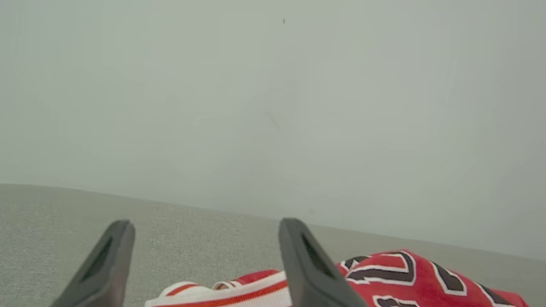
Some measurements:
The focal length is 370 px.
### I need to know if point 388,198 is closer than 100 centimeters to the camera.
yes

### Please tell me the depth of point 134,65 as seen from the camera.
58.2 centimeters

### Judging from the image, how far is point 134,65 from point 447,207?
66.2 centimeters

